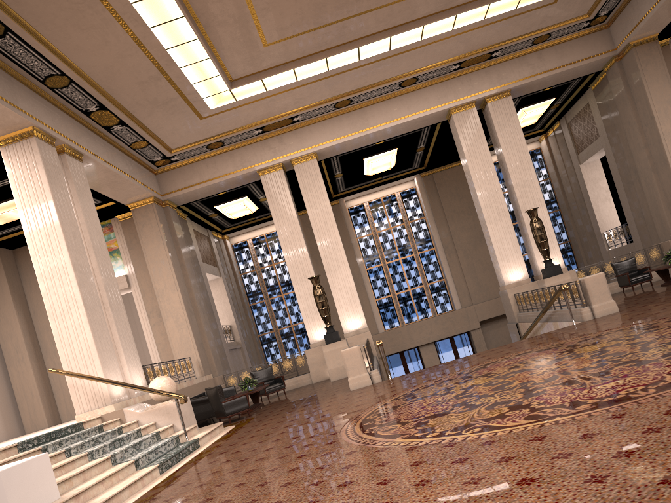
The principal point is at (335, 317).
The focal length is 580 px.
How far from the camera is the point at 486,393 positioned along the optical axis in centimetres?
658

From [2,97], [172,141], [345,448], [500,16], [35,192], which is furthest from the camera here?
[172,141]

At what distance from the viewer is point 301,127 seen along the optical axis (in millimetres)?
16549

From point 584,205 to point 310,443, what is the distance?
1841 cm

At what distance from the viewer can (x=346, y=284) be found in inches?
653

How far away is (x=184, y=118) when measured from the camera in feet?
46.7

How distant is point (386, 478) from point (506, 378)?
3456mm

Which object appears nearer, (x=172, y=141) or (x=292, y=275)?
(x=172, y=141)

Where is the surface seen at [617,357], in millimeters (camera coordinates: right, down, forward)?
(3091, 441, 6326)

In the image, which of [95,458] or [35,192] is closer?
[95,458]

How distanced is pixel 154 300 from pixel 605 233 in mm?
15665

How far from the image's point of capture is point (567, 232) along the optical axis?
2340 centimetres

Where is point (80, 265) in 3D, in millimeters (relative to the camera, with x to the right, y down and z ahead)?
(-4760, -973, 10767)

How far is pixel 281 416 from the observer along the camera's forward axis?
10397mm

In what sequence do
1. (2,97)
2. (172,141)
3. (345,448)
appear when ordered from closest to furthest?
(345,448), (2,97), (172,141)

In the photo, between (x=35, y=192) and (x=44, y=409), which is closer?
(x=35, y=192)

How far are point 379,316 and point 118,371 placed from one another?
13.7m

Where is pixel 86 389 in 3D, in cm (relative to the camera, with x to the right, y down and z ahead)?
(-448, 129, 1041)

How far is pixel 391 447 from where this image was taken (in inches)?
207

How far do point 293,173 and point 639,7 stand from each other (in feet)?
33.2

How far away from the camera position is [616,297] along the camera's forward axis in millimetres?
14409

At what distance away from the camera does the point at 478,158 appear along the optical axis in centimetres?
1639

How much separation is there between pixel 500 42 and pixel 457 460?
14.3m
